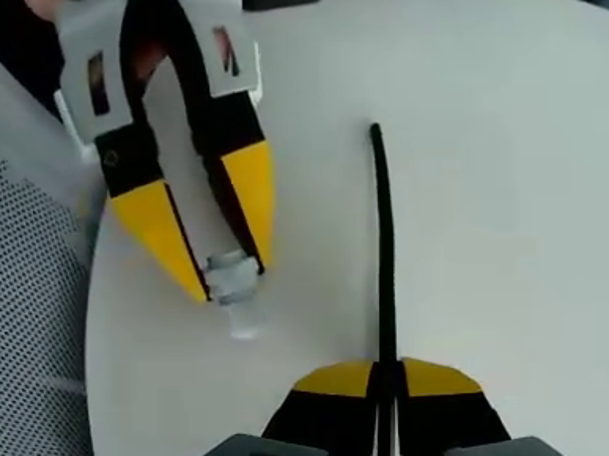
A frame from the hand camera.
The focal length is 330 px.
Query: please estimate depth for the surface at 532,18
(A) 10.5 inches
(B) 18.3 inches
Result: A
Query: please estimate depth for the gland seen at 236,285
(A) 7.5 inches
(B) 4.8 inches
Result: B
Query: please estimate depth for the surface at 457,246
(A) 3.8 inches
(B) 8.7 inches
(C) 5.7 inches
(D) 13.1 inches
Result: C
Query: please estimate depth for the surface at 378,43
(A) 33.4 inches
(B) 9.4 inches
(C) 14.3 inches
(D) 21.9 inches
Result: B
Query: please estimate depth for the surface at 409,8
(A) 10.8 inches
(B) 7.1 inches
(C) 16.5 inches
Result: A
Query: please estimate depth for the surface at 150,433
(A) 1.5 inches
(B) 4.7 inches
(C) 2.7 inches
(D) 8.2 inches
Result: B
